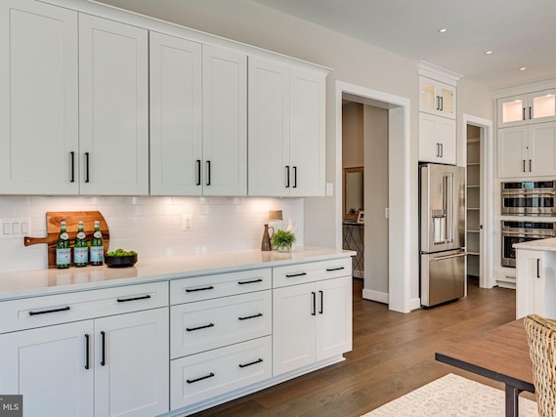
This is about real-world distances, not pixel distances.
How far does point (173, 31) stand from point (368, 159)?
3.52 m

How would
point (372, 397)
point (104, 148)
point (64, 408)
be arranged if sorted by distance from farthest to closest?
point (372, 397), point (104, 148), point (64, 408)

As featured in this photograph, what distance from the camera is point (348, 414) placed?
2.62 m

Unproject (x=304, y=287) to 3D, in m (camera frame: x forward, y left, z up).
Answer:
(3.08, -0.20, -0.59)

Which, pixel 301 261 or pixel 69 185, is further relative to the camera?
pixel 301 261

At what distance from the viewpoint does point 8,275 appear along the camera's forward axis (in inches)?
90.2

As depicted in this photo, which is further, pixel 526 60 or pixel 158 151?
pixel 526 60

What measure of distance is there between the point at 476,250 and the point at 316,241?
439cm

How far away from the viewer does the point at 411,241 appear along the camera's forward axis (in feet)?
16.7

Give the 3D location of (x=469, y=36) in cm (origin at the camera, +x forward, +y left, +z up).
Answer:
(434, -200, 179)

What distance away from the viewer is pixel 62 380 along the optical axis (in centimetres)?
203

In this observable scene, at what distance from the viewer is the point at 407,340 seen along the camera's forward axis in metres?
4.03

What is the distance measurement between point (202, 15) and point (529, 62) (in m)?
4.33

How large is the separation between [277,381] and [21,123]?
7.72ft

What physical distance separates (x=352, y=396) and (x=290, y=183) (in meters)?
1.64

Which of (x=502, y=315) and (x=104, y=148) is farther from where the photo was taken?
(x=502, y=315)

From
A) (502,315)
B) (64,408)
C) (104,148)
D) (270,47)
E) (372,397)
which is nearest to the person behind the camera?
(64,408)

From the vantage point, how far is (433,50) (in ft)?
15.6

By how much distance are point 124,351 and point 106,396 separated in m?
0.24

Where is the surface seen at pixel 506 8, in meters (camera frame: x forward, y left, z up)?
(3.69, -2.02, 1.77)

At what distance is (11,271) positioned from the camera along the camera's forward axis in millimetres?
2410

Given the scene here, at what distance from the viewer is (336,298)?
3.32 metres

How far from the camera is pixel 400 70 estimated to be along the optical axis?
4.93 m
